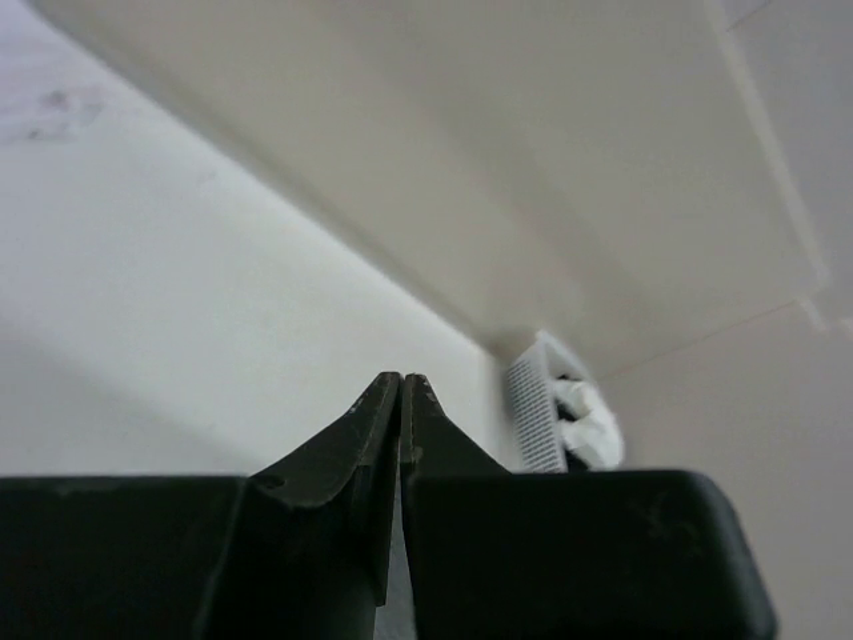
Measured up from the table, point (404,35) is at 268 mm.
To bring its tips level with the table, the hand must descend 355 mm.
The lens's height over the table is 444 mm.
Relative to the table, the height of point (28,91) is 16 mm.
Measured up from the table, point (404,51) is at 255 mm.
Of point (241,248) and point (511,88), point (241,248) is lower.
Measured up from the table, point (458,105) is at 261 mm.
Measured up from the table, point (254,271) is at 0 mm.
